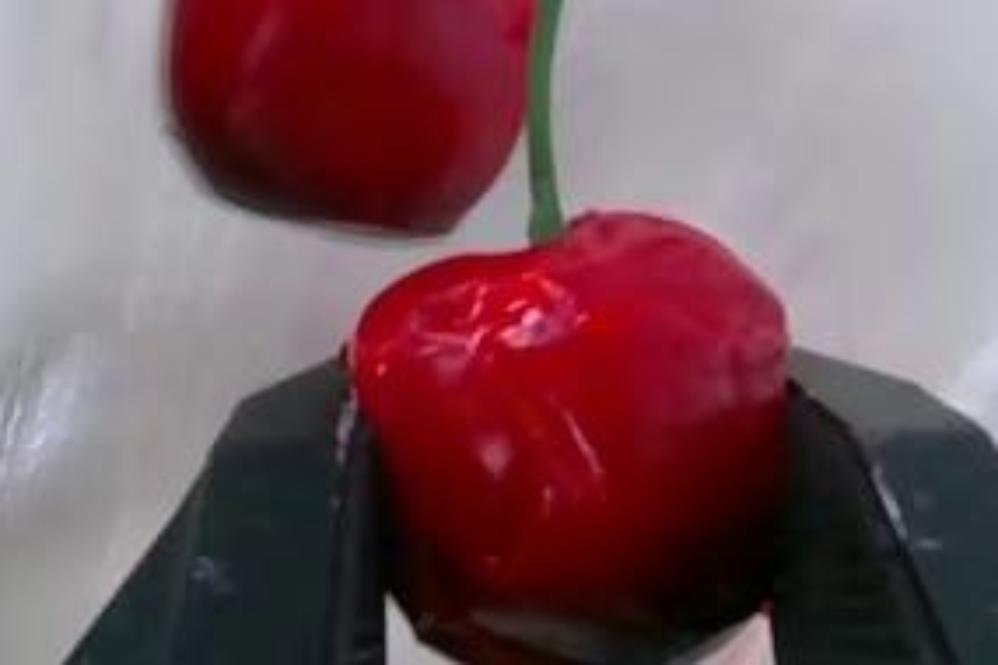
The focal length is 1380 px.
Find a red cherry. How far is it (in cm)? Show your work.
Pixel: (572, 397)
Edges: (391, 490), (783, 418)
Apparent size = sqrt((783 - 391)^2 + (490 - 418)^2) = 399 px
Physical size ≈ 2.4 cm
Depth = focal length * physical size / apparent size = 1380 * 2.4 / 399 = 8.3 cm
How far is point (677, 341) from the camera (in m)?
0.08
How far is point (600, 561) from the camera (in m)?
0.08
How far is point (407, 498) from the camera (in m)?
0.08
